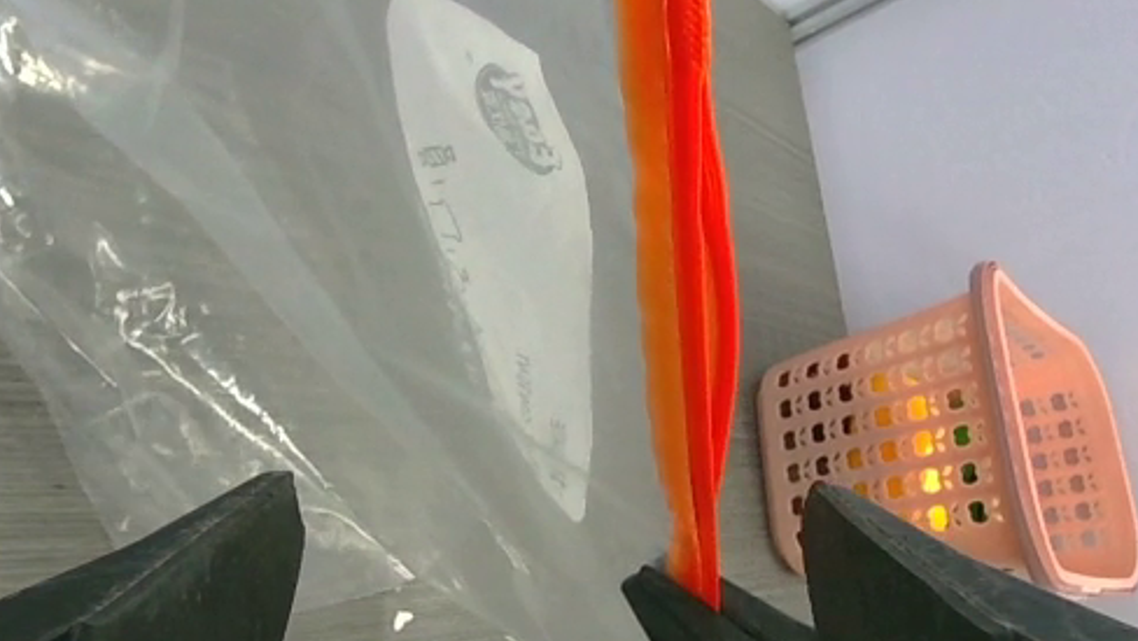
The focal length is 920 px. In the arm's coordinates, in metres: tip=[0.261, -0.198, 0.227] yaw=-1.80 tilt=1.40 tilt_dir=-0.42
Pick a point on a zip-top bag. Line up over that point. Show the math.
Zip-top bag: pixel (283, 229)
Going straight down, the gripper lands at: (33, 638)
Error right in the image ≈ 0.057 m
Error up in the image ≈ 0.178 m
Image right, in the arm's axes = (cos(yaw), sin(yaw)) = (cos(-1.80), sin(-1.80)) = (-0.227, -0.974)
Image up, in the arm's axes = (-sin(yaw), cos(yaw)) = (0.974, -0.227)
Move = error right · image right + error up · image up = 0.057 · (-0.227, -0.974) + 0.178 · (0.974, -0.227) = (0.160, -0.096) m
Target = tip + move = (0.261, -0.198) + (0.160, -0.096) = (0.421, -0.294) m
Length of the move = √(0.160² + (-0.096)²) = 0.187 m
Lined up already (within 0.02 m)? 0.187 ≥ 0.02, so no
